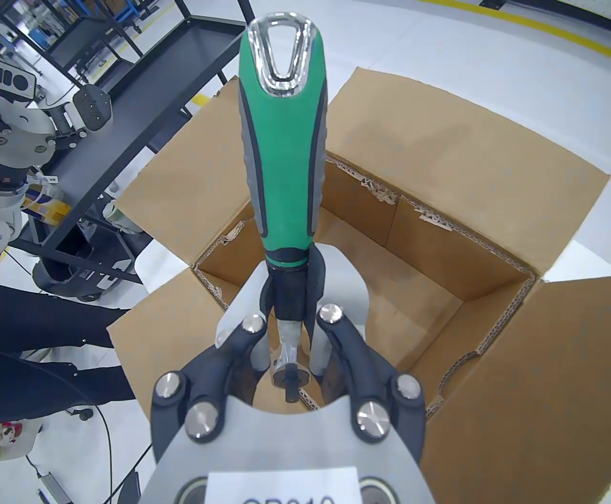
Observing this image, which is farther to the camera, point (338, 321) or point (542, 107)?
point (542, 107)

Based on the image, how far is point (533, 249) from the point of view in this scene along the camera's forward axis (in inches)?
7.65

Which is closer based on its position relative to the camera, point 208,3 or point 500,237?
point 500,237

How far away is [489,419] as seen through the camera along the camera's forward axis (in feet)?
0.475

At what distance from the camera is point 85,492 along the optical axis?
1066 millimetres

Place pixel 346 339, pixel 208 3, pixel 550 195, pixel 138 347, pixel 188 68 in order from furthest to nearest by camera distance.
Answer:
pixel 208 3 > pixel 188 68 > pixel 138 347 > pixel 550 195 > pixel 346 339

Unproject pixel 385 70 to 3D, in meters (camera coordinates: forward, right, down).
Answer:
(1.404, 0.548, -1.151)

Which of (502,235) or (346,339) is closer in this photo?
(346,339)

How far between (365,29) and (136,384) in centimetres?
232.7

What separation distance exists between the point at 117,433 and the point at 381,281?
62.08 inches

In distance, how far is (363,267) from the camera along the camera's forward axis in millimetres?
393

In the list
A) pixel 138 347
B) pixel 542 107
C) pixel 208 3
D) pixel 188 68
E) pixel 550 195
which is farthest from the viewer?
pixel 208 3

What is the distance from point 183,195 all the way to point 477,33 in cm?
213.1

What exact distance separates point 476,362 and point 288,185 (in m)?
0.232

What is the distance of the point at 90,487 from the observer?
1.074m

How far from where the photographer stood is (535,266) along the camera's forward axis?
0.191m

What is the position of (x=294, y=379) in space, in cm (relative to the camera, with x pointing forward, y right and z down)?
(11.8, -0.3, 6.5)

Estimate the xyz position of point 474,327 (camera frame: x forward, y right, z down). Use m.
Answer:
(0.247, 0.190, 0.083)

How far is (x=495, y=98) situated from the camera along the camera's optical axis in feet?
3.759

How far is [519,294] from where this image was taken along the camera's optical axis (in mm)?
200

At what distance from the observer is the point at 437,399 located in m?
0.207

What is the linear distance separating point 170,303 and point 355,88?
1.183 ft

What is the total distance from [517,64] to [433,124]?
1722mm
